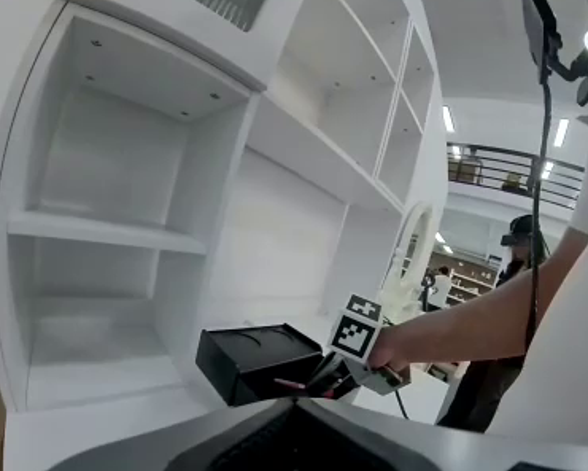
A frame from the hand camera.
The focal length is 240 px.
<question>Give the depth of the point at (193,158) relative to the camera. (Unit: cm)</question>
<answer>44.2 centimetres</answer>
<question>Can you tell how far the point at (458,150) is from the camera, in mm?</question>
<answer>3972 millimetres</answer>
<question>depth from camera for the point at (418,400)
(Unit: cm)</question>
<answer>48.1 centimetres</answer>
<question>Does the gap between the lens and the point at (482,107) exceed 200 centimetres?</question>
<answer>yep</answer>
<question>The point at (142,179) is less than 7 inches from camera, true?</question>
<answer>nope</answer>
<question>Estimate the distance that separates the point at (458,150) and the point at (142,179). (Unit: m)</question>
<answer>5.089 metres</answer>
